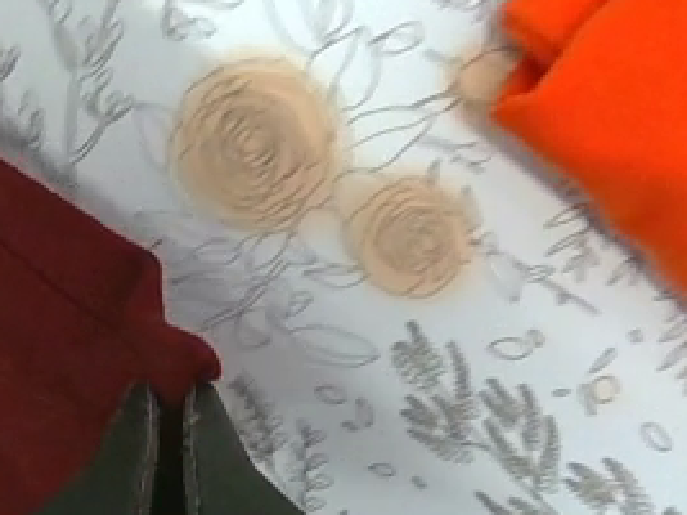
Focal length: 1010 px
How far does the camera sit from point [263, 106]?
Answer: Around 23.0 centimeters
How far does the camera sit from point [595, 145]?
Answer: Around 20.7 centimeters
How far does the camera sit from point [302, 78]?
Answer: Around 23.1 centimeters
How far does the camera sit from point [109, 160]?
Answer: Around 22.8 centimeters
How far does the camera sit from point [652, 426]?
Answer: Around 24.5 centimeters
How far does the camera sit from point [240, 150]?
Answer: Around 23.0 centimeters
